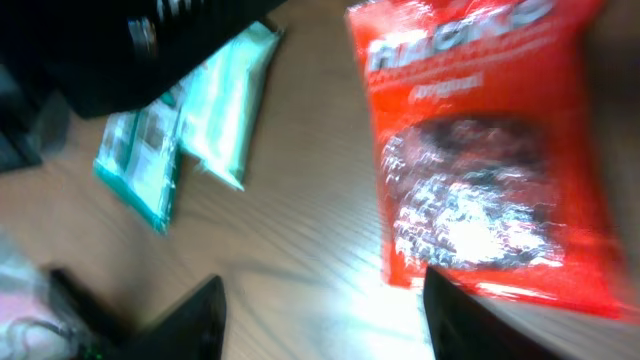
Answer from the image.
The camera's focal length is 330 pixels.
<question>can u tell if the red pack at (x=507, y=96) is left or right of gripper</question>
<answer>Right for the red pack at (x=507, y=96).</answer>
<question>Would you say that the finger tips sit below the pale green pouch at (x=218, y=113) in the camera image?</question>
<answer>Yep.</answer>
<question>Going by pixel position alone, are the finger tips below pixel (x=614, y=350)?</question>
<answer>Nope.</answer>
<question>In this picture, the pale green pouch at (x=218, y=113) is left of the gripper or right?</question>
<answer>Should be left.</answer>
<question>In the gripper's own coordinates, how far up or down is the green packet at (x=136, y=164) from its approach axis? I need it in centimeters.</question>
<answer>The gripper should go 5.4 centimeters down.</answer>
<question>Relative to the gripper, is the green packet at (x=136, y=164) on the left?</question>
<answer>Yep</answer>
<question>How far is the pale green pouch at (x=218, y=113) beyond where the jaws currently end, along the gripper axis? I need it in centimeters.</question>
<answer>Estimated 17.7 centimeters.</answer>
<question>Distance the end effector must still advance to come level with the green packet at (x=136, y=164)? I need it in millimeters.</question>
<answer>236 millimeters from the fingertips.</answer>
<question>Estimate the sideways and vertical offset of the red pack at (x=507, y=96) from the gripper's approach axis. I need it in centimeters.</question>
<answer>Move 9.1 centimeters right and 4.3 centimeters up.</answer>
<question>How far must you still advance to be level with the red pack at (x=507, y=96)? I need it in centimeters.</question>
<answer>8.6 centimeters in the pointing direction.</answer>
